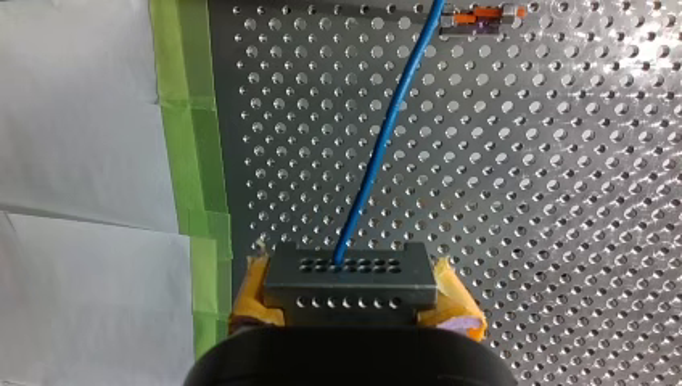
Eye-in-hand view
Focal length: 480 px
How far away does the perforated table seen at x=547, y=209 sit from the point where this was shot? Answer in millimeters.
Its depth is about 389 mm.
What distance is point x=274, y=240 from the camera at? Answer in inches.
Estimated at 17.3 in.
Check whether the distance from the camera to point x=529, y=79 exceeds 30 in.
No
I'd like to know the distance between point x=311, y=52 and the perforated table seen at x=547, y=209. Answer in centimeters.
That's roughly 22.5 cm.
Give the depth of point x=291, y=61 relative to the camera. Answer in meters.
It's roughly 0.383 m from the lens.
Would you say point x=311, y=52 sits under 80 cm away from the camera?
Yes
